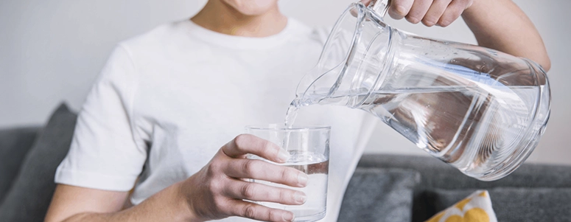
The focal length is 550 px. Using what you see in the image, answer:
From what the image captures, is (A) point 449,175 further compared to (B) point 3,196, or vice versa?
(B) point 3,196

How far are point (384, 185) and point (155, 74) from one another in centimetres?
58

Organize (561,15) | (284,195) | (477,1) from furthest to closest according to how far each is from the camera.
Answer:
(561,15) > (477,1) > (284,195)

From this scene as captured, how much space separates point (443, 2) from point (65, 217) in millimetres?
658

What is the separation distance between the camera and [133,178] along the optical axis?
92 cm

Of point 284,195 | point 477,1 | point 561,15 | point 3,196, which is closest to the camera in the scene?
point 284,195

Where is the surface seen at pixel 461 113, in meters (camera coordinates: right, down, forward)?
(0.21, 0.00, 0.66)

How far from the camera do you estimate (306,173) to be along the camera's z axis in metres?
0.62

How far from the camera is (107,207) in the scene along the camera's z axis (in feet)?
2.97

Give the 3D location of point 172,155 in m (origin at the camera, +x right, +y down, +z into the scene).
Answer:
(-0.18, 0.07, 0.89)

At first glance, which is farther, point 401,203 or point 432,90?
point 401,203

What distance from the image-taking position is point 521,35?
0.87m

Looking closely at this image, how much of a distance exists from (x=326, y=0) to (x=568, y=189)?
693mm

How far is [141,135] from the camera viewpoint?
919 mm

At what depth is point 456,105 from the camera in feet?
2.17

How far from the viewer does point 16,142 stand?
1676 millimetres

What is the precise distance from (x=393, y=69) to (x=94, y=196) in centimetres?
53

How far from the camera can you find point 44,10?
6.01 ft

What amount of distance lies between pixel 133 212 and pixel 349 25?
407mm

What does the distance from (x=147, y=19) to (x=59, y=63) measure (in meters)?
0.41

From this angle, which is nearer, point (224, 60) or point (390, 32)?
point (390, 32)

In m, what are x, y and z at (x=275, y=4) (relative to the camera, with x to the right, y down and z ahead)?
(-0.02, -0.19, 0.98)

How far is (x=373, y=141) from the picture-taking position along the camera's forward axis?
1495 millimetres
